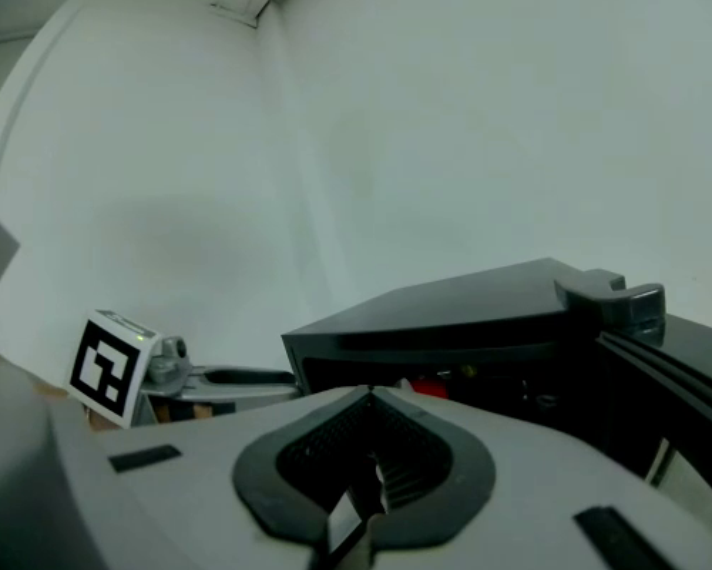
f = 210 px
(1) Checking: how far is the surface at x=332, y=166 from the fridge near x=489, y=327?
Solution: 64.9 cm
(2) The surface at x=425, y=184 — depth?
Solution: 46.7 cm
(3) distance from camera to the fridge near x=489, y=327?
Solution: 13.6 cm
(4) Which sits closer to the camera, the surface at x=452, y=278 or the surface at x=332, y=166, in this frame?
Solution: the surface at x=452, y=278
(5) The surface at x=551, y=178 — depth?
Solution: 29.8 cm
(6) How far is the surface at x=452, y=278 to the surface at x=551, y=178?
Solution: 30.0 cm
(7) Distance from camera to the surface at x=259, y=287 minus distance to the surface at x=410, y=304: what is it?
Solution: 36.5 cm
(8) How far away from the viewer does the surface at x=267, y=118 sit?
Solution: 74.4 cm
